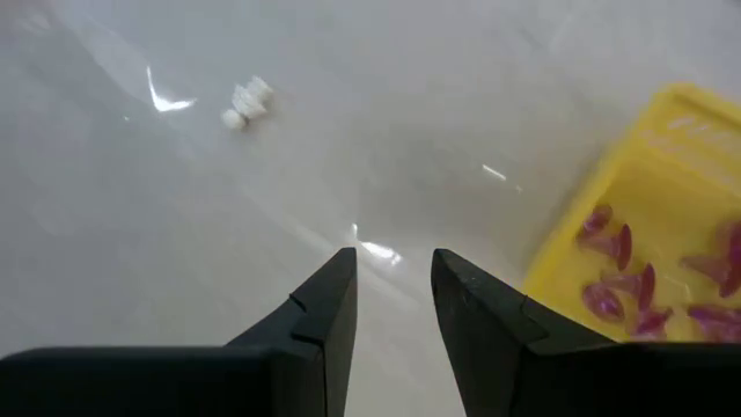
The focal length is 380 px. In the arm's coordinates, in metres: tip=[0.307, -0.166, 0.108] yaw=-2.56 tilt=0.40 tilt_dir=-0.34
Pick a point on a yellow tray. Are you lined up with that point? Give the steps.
Yellow tray: pixel (648, 220)
Spot straight below the gripper: (432, 233)
Offset right in the picture ~ 0.108 m
Offset up in the picture ~ 0.009 m
Picture right, in the arm's axes = (cos(yaw), sin(yaw)) = (cos(-2.56), sin(-2.56)) = (-0.836, -0.549)
Picture up, in the arm's axes = (-sin(yaw), cos(yaw)) = (0.549, -0.836)
Move = offset right * picture right + offset up * picture up = 0.108 * (-0.836, -0.549) + 0.009 * (0.549, -0.836) = (-0.085, -0.067) m
Goal = tip + move = (0.307, -0.166) + (-0.085, -0.067) = (0.222, -0.233) m
Distance to move = sqrt((-0.085)**2 + (-0.067)**2) = 0.108 m
Lined up (within 0.02 m)? 0.108 >= 0.02, so no
